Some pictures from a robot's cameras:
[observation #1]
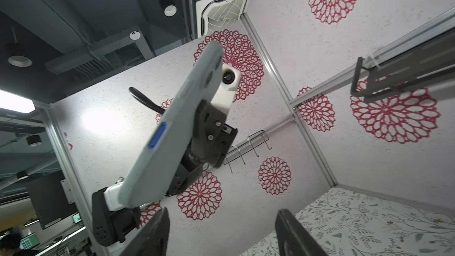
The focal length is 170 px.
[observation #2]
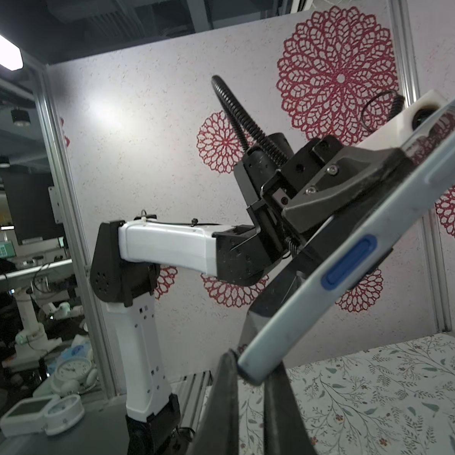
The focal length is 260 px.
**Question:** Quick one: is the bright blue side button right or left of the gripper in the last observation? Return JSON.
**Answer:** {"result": "right"}

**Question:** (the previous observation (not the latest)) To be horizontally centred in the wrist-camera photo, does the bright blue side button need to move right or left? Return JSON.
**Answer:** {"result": "right"}

